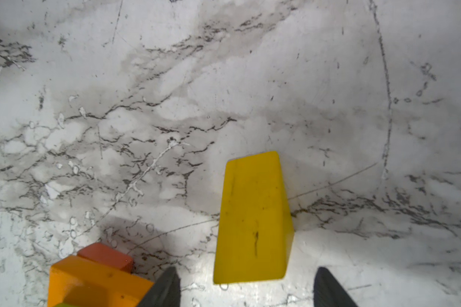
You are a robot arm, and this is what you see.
**Question:** If the yellow wedge at column 255, row 219 is going to bump into the orange brick at column 94, row 284 by moving sideways, it has to move which way in the picture, left or right?
**Answer:** Left.

**Question:** Which of the yellow wedge at column 255, row 219 or the orange brick at column 94, row 284 would a right-to-left scan of the image pass over first?
**Answer:** The yellow wedge.

